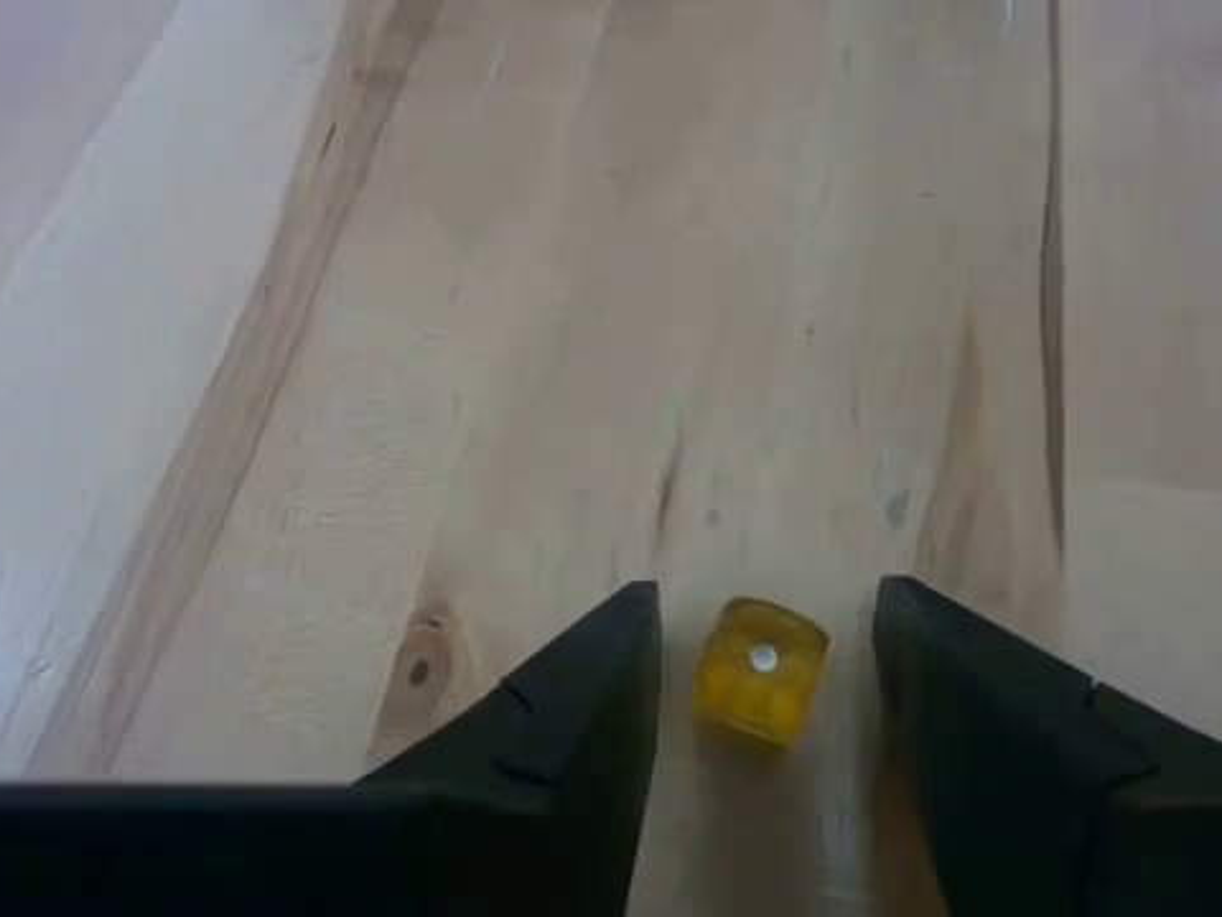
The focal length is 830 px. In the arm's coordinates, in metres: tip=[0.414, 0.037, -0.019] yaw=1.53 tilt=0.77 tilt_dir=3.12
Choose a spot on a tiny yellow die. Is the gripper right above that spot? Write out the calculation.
Tiny yellow die: pixel (762, 673)
Where the gripper would land: (775, 609)
Gap right in the picture ~ -0.003 m
Gap up in the picture ~ -0.009 m
Picture right, in the arm's axes = (cos(yaw), sin(yaw)) = (cos(1.53), sin(1.53)) = (0.041, 0.999)
Picture up, in the arm's axes = (-sin(yaw), cos(yaw)) = (-0.999, 0.041)
Move = gap right * picture right + gap up * picture up = -0.003 * (0.041, 0.999) + (-0.009) * (-0.999, 0.041) = (0.009, -0.003) m
New position = tip + move = (0.414, 0.037) + (0.009, -0.003) = (0.423, 0.034) m
Length of the move = sqrt(0.009**2 + (-0.003)**2) = 0.009 m
Lined up (within 0.02 m)? 0.009 < 0.02, so yes
